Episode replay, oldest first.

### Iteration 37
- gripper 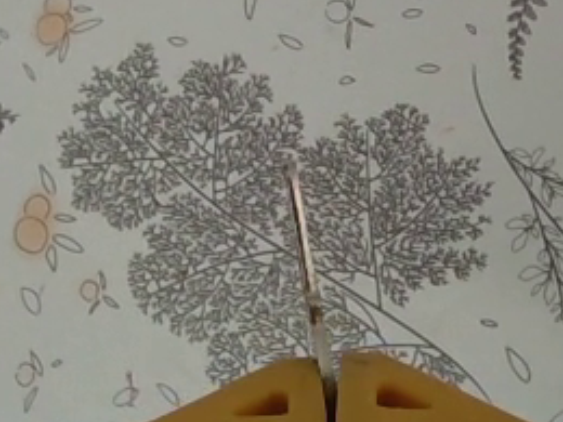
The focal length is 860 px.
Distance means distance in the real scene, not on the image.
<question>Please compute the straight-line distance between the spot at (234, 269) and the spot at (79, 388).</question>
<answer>The distance is about 53 millimetres.</answer>
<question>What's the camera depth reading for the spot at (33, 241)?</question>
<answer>I'd estimate 245 millimetres.</answer>

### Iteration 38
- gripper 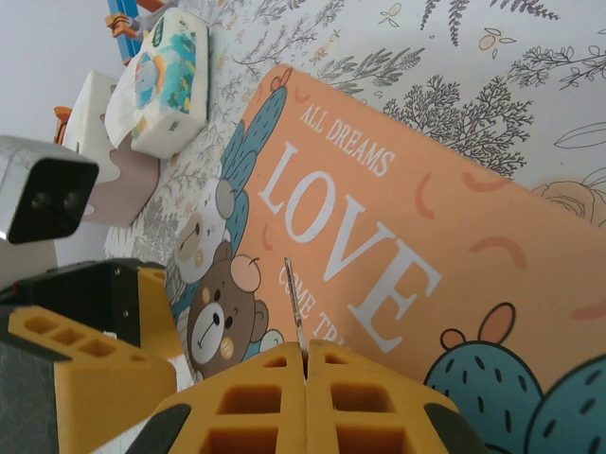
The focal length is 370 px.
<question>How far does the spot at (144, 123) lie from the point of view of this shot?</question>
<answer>Maybe 387 millimetres.</answer>
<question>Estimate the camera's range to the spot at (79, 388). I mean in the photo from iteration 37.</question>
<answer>Close to 237 millimetres.</answer>
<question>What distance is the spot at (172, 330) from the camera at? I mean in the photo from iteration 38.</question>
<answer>Depth: 215 millimetres.</answer>

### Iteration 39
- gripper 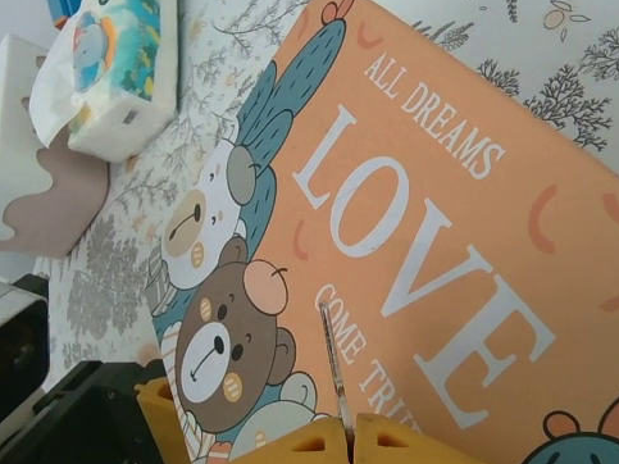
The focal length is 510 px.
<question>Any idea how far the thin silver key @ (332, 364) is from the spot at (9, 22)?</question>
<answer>About 671 millimetres.</answer>
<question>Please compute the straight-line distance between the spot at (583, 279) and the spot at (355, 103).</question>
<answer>roughly 75 millimetres</answer>
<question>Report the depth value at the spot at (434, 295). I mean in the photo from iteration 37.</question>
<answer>The spot at (434, 295) sits about 210 millimetres away.</answer>
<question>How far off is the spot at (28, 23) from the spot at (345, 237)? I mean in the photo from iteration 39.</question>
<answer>Around 654 millimetres.</answer>
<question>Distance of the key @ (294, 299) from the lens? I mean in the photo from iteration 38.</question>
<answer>Somewhere near 115 millimetres.</answer>
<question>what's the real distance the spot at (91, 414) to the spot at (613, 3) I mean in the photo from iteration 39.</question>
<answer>About 251 millimetres, straight-line.</answer>
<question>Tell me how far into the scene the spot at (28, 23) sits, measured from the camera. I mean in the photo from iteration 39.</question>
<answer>That's 630 millimetres.</answer>
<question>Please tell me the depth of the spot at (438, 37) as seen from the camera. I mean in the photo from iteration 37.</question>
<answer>Looks like 215 millimetres.</answer>
